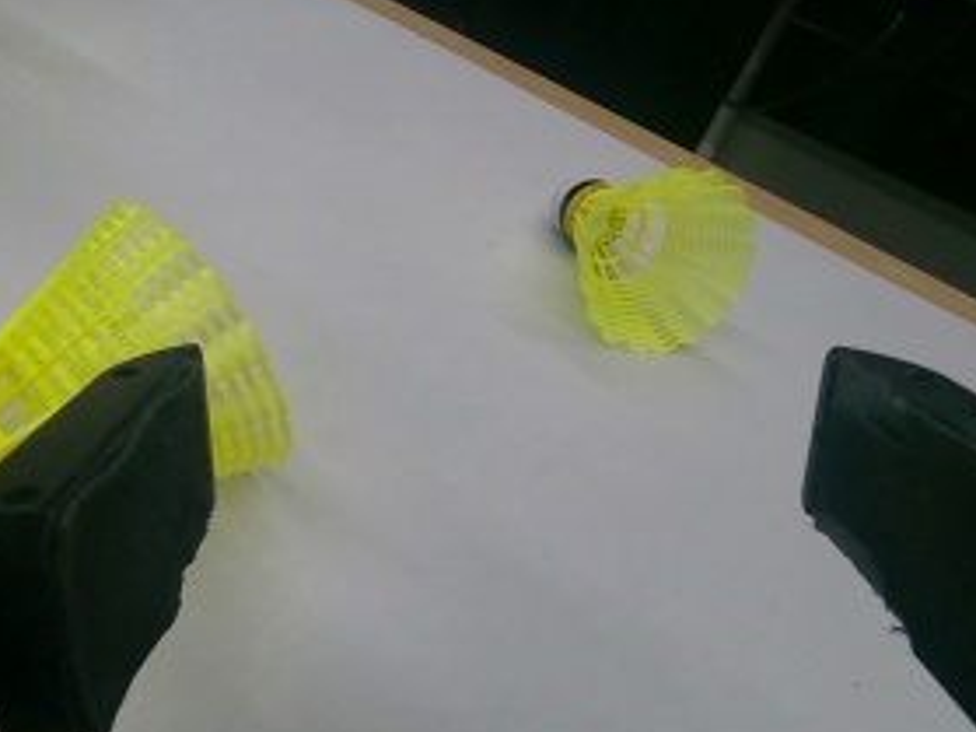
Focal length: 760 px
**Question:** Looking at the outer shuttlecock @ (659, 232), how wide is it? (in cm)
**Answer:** Approximately 6.1 cm.

